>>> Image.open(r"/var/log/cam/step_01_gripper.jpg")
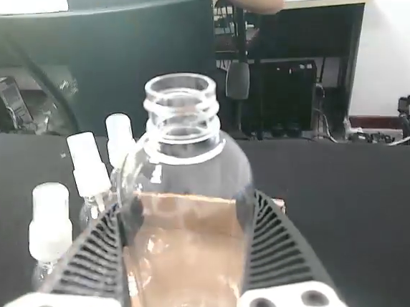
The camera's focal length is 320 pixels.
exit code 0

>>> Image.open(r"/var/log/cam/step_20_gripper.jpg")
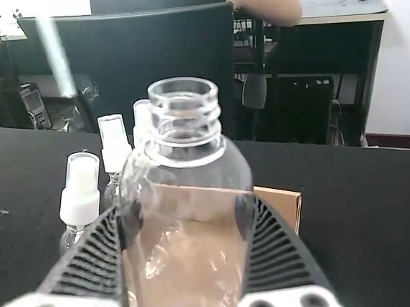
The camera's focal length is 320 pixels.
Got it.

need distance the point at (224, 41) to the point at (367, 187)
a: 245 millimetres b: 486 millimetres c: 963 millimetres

b

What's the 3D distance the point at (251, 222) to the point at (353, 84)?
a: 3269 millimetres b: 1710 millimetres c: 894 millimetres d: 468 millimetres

b

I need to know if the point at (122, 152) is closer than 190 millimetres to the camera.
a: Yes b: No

b

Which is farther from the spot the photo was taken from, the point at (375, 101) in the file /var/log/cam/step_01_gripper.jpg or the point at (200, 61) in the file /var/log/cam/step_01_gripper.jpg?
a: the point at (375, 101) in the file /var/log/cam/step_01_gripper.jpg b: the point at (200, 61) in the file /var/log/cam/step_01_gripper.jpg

a

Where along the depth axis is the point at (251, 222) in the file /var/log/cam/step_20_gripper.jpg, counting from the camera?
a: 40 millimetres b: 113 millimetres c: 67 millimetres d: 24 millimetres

b

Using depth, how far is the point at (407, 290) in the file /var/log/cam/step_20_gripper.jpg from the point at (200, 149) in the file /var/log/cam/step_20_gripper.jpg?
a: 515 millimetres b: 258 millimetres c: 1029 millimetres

b

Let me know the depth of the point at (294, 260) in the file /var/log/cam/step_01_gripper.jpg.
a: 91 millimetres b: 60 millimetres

a

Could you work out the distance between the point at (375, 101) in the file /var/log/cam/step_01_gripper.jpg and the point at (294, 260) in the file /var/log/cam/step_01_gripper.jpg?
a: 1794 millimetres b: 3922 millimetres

a

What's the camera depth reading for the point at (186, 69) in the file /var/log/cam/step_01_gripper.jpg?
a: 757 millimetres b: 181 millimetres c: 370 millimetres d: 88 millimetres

a

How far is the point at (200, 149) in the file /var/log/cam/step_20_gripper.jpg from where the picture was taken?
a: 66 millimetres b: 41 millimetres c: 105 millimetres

c

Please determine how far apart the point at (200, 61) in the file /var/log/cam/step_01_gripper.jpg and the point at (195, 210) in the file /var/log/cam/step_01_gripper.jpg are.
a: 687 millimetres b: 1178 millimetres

a

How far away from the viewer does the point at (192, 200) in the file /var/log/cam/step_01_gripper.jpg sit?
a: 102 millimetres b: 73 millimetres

a

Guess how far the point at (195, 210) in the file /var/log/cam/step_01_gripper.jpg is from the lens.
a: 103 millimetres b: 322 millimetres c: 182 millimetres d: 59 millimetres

a

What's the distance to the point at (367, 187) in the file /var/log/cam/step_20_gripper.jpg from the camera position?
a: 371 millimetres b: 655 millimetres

a

